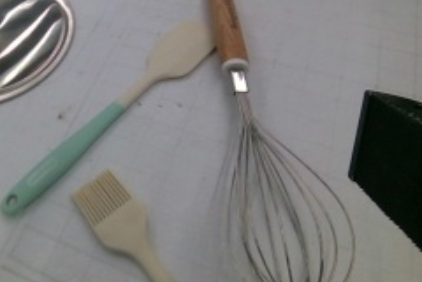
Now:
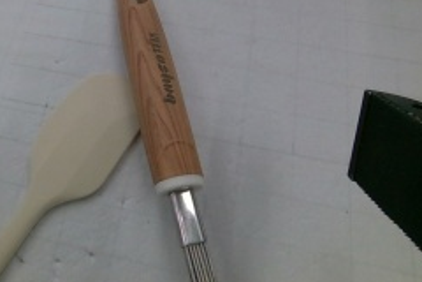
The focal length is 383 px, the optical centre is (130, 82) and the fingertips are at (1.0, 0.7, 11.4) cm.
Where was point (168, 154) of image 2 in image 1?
[231, 49]
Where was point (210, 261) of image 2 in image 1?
[250, 110]
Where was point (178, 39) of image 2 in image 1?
[241, 7]
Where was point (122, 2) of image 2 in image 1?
out of view
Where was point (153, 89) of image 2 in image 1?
[225, 20]
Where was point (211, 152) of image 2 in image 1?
[256, 64]
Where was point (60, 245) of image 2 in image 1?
[162, 100]
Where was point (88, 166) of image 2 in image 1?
[182, 63]
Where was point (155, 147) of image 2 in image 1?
[224, 46]
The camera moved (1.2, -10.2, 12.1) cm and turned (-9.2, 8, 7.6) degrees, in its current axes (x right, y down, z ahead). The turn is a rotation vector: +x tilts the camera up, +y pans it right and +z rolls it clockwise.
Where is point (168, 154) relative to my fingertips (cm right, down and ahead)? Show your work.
Match in image 1: (231, 49)
Lens distortion: small
Corrected for the turn = (231, 49) rotated by (9.2, -8, -7.6) degrees = (168, -22)
Parallax in y = -22 - 154 = -176 px
Pixels from centre = -22 - 82 = -104 px
Depth = (focal length * move down - pixels from centre * move ahead) / parallax = (383 * (-10.2) - (-104) * 12.1) / (-176) = (-3906.6 - (-1258.4)) / (-176) = -2648.2 / (-176) = 15.0 cm
Right of the camera = (x - centre x) * depth / focal length = (168 - 130) * 15.0 / 383 = 1.5 cm
Down from the camera = (y - centre y) * depth / focal length = (154 - 82) * 15.0 / 383 = 2.8 cm
From the fingertips = (right, down, depth) - fingertips = (1.5, 2.8, 15.0) - (1.0, 0.7, 11.4) = (0.5, 2.1, 3.6) cm
Between the fingers? no
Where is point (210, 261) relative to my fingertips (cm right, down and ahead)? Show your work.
Match in image 1: (250, 110)
Lens distortion: small
Corrected for the turn = (250, 110) rotated by (9.2, -8, -7.6) degrees = (192, 36)
Parallax in y = 36 - 261 = -225 px
Pixels from centre = 36 - 82 = -46 px
Depth = (focal length * move down - pixels from centre * move ahead) / parallax = (383 * (-10.2) - (-46) * 12.1) / (-225) = (-3906.6 - (-556.6)) / (-225) = -3350 / (-225) = 14.9 cm
Right of the camera = (x - centre x) * depth / focal length = (210 - 130) * 14.9 / 383 = 3.1 cm
Down from the camera = (y - centre y) * depth / focal length = (261 - 82) * 14.9 / 383 = 7.0 cm
From the fingertips = (right, down, depth) - fingertips = (3.1, 7.0, 14.9) - (1.0, 0.7, 11.4) = (2.1, 6.3, 3.5) cm
Between the fingers? no
